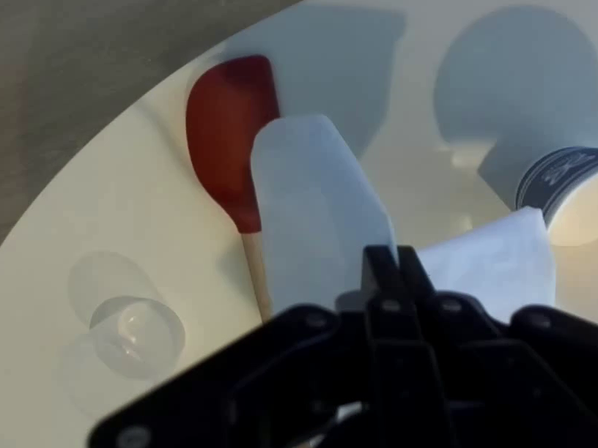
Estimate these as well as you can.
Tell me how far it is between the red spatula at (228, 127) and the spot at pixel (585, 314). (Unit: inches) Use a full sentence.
The actual distance between the red spatula at (228, 127) and the spot at pixel (585, 314) is close to 8.7 in.
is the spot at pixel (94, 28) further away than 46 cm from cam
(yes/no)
Yes.
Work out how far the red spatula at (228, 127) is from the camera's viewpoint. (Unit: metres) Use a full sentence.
Looking through the camera, the red spatula at (228, 127) is about 0.333 m away.
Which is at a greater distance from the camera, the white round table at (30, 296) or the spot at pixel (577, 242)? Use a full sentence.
Comparing how far the white round table at (30, 296) and the spot at pixel (577, 242) are from the camera, the farther is the white round table at (30, 296).
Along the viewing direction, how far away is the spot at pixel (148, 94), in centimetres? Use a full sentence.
The spot at pixel (148, 94) appears at a camera distance of 35.3 cm.
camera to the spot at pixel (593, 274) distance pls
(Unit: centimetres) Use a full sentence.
The spot at pixel (593, 274) lies at roughly 30.2 cm from the camera.
